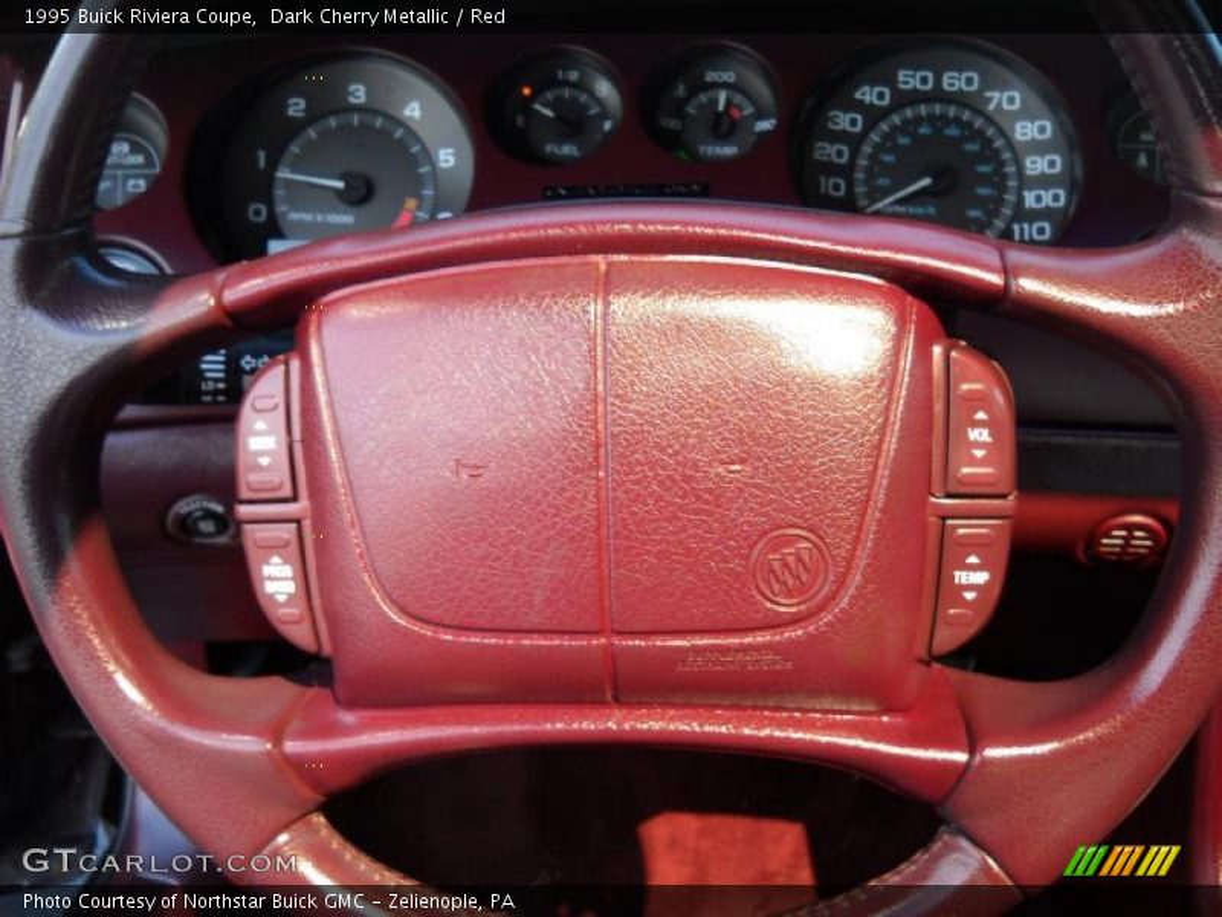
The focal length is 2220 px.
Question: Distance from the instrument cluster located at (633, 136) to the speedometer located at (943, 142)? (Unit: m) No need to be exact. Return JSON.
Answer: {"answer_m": 0.15}

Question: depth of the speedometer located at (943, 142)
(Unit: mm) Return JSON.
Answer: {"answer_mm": 1058}

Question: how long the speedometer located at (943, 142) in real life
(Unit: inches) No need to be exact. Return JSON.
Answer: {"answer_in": 5}

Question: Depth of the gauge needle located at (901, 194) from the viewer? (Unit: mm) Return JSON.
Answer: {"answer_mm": 1059}

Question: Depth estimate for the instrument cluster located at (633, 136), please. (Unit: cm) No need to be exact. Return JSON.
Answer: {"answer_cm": 105}

